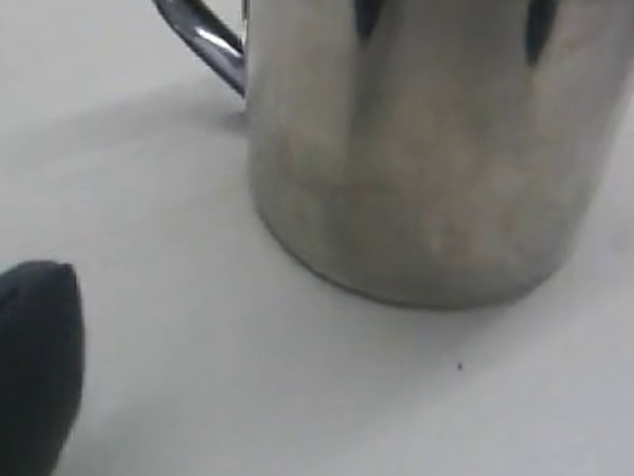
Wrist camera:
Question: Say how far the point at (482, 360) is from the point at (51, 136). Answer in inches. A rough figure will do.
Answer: roughly 4 in

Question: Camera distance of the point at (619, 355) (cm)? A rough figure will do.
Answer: roughly 16 cm

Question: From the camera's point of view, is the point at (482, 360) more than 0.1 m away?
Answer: yes

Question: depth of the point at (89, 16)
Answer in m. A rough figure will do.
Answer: roughly 0.23 m

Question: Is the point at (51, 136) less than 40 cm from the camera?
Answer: yes

